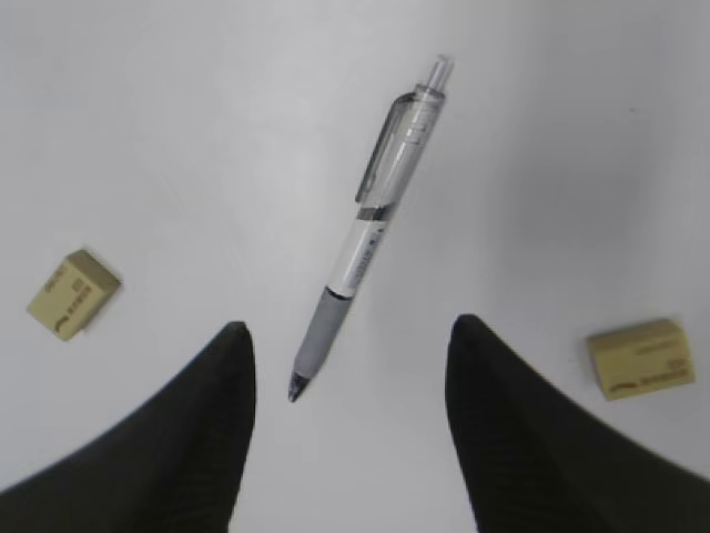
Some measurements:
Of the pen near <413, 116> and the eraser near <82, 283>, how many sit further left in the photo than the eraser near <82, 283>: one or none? none
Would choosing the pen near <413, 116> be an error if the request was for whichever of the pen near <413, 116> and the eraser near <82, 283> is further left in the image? yes
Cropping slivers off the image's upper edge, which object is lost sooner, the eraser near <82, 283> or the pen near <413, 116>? the pen
